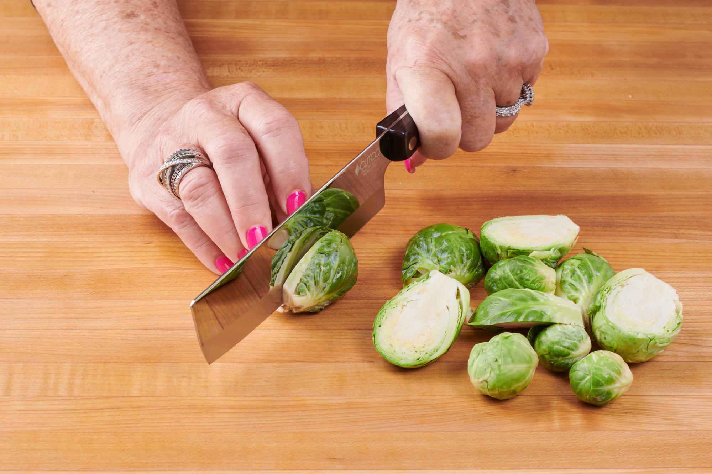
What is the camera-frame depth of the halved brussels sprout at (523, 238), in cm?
96.6
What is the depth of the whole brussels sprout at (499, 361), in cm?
91.5
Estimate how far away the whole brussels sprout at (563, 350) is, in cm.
92.5
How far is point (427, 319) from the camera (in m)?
0.934
